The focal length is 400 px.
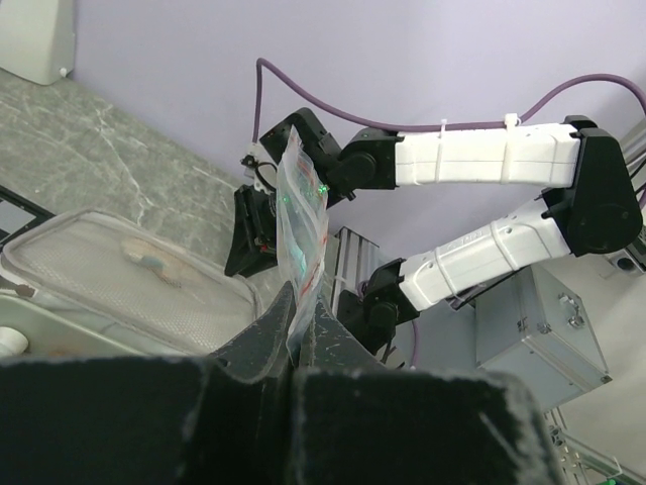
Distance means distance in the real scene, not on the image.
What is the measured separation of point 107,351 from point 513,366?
0.68 m

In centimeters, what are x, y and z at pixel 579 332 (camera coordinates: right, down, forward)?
(48.0, 16.3, 72.7)

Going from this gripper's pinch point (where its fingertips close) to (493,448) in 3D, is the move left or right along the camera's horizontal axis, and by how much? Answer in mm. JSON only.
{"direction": "right", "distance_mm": 19}

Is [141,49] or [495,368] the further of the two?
[495,368]

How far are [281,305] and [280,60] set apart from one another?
637 millimetres

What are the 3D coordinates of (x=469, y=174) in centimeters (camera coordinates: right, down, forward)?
(15.7, -7.5, 41.8)

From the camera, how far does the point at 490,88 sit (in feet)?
2.15

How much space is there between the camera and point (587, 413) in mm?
1167

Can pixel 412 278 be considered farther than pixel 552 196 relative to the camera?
Yes

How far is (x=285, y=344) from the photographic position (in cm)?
8.9

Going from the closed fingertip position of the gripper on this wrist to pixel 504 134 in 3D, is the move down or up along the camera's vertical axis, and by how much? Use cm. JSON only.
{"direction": "up", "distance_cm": 12.9}

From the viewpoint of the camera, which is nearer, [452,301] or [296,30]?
[296,30]

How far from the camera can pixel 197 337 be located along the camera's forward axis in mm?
391

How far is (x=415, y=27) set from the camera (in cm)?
61.2

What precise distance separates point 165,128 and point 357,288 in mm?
474

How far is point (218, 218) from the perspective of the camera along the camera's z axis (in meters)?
0.65

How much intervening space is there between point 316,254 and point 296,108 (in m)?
0.63

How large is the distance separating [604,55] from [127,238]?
75.0cm

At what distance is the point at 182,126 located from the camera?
2.443 ft

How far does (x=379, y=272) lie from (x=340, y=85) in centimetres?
33.5

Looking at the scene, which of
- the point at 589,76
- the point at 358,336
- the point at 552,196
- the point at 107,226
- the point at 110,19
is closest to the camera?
the point at 552,196

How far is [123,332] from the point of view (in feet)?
1.15

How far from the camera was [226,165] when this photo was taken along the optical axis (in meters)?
0.78

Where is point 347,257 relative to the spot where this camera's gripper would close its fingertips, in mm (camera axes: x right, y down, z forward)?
(57, 6, 629)

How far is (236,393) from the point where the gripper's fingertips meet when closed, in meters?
0.11

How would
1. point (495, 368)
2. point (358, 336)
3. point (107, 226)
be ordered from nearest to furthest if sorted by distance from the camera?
point (107, 226) < point (358, 336) < point (495, 368)

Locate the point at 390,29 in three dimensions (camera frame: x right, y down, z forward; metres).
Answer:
(0.108, -0.339, 0.617)
